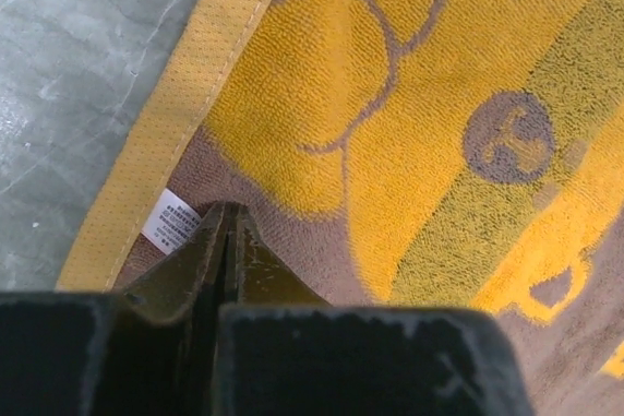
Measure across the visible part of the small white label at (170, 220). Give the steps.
Actual size ≈ 1.7 cm
Opposite edges: (152, 244), (185, 202)
Size in pixels = √((185 − 152)² + (244 − 202)²) = 53 px
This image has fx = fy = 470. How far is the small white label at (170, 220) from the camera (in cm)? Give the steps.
Depth = focal length × actual size ÷ size in pixels = 470 × 1.7 ÷ 53 = 15.1 cm
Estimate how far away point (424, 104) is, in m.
0.15
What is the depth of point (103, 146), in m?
0.14
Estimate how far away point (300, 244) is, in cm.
15.9
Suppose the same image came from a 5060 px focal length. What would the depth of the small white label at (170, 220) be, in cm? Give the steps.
Depth = focal length × actual size ÷ size in pixels = 5060 × 1.7 ÷ 53 = 162.3 cm
